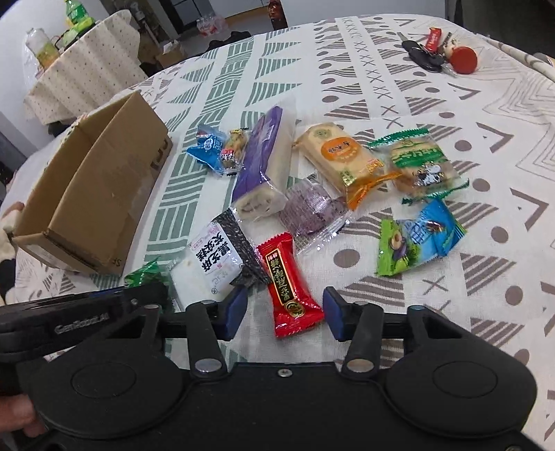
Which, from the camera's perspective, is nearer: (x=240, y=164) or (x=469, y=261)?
(x=469, y=261)

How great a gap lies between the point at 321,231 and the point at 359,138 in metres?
0.112

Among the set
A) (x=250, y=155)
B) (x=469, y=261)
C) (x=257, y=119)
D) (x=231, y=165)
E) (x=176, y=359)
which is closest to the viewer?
(x=469, y=261)

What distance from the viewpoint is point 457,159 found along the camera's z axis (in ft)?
0.626

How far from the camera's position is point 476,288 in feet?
0.452

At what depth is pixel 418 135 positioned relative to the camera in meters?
0.208

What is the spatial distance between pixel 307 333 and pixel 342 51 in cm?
39.1

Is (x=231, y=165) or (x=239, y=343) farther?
(x=231, y=165)

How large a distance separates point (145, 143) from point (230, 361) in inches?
9.98

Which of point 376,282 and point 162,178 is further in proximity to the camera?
point 162,178

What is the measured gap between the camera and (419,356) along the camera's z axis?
55 millimetres

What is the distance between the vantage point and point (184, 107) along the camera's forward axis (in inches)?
15.25

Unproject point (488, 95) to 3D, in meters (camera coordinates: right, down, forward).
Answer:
(0.250, -0.162, 0.212)

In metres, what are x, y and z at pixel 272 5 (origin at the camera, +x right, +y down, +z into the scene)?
(-0.089, -1.568, 1.321)

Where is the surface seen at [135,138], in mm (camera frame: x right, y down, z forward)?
(-171, -102, 248)

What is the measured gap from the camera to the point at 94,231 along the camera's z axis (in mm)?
196

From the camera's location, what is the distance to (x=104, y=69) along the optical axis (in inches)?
25.07

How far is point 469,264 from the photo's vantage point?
5.80 inches

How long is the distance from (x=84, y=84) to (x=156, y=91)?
0.516 meters

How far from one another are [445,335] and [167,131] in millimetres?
352

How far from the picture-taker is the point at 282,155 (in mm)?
214

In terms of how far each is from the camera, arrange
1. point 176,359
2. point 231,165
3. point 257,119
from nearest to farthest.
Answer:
point 176,359
point 231,165
point 257,119

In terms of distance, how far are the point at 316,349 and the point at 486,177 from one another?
20.0 centimetres
